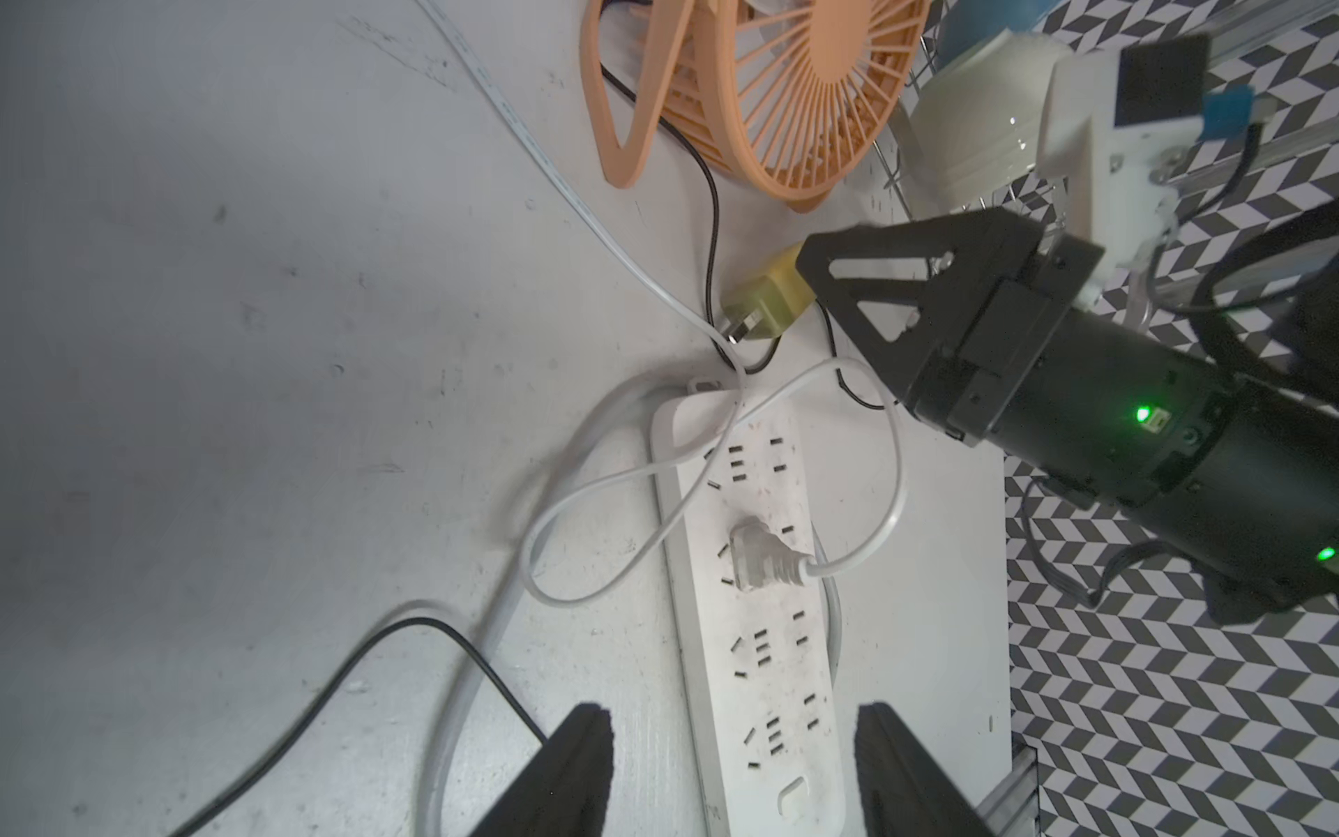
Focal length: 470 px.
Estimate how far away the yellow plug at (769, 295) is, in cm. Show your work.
Physical size ≈ 3.2 cm
Opposite edges: (753, 275), (790, 323)
Apparent size = sqrt((790 - 753)^2 + (323 - 275)^2) = 61 px
Distance from the camera = focal length * physical size / apparent size = 470 * 3.2 / 61 = 24.7 cm
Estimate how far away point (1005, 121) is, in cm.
28.7
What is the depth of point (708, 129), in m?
0.201
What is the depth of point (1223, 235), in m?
0.477
